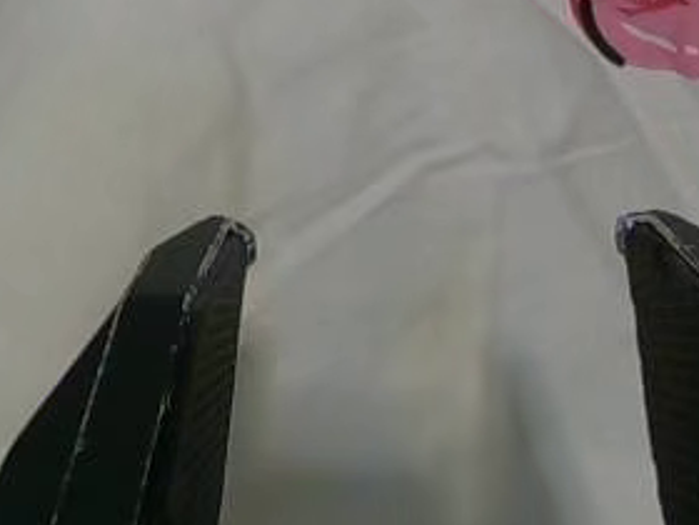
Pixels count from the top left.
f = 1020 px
Along the camera's viewing axis, the point at 420,323 is 18 cm out.
Seen from the camera, the point at 413,346 lies at a depth of 18 cm.
The photo places the point at 173,36 at a depth of 19 cm.
From the lens, the point at 330,6 is about 21 cm away.
The depth of the point at 363,318 is 18 cm.
Seen from the camera, the point at 365,518 lies at a depth of 17 cm.
The range from the camera to the point at 697,398 is 9 cm.
